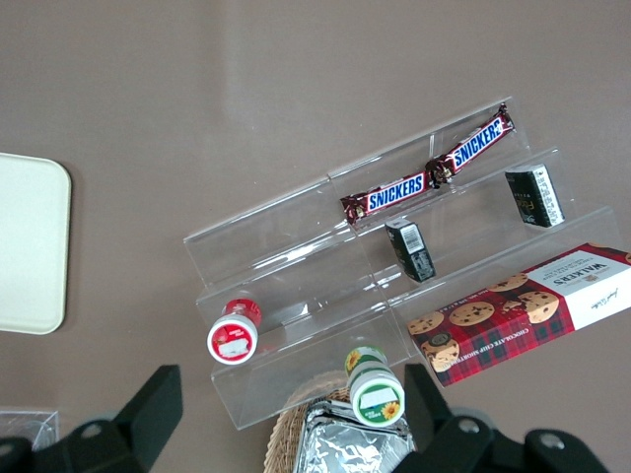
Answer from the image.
Please tell me the depth of pixel x=488, y=104 as seen from the camera. (in metres) No need to be exact.

about 0.57 meters

What is the distance between the camera and pixel x=224, y=119 in metres? No need to be exact.

about 0.55 meters

Roughly how far is pixel x=251, y=371 from pixel x=402, y=284 in the actual scene in metres? No need to be exact.

about 0.25 meters

